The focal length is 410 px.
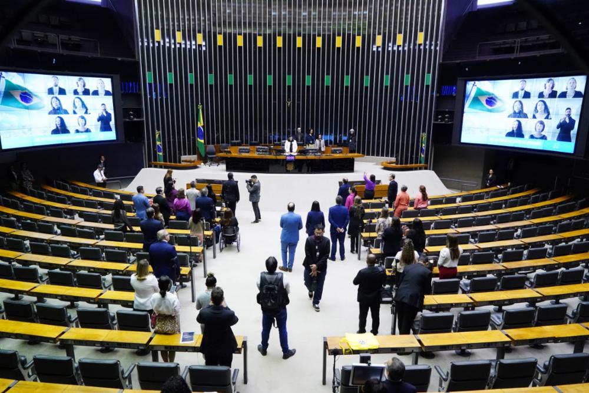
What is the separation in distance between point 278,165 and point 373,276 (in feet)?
31.6

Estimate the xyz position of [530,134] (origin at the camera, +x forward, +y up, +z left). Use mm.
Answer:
(12617, 1944, -7362)

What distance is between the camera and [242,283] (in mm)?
7469

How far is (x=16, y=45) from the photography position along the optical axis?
1323 cm

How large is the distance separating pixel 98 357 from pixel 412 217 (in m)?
7.35

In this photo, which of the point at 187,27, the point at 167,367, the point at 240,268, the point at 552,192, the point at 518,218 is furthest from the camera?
the point at 187,27

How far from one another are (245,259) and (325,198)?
5.50m

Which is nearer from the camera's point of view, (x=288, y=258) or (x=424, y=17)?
(x=288, y=258)

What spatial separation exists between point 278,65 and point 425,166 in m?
8.15

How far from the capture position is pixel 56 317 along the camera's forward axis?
17.5ft

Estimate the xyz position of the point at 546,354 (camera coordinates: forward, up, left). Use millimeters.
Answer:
(5457, -2125, -3390)

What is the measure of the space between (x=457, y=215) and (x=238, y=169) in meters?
7.85

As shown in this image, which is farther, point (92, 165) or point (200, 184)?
point (92, 165)

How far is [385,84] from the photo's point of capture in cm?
1831

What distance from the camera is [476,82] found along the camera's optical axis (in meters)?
14.2

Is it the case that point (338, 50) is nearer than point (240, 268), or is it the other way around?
point (240, 268)

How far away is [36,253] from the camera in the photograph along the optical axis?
7609 millimetres

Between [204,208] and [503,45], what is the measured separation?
42.5 ft

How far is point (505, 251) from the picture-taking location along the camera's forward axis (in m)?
7.37

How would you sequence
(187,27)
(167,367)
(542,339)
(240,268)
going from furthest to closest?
(187,27)
(240,268)
(542,339)
(167,367)

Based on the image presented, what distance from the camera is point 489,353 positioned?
18.0ft

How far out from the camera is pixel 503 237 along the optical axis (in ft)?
27.9

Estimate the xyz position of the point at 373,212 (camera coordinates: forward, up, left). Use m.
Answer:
(10.62, -0.42, -2.06)
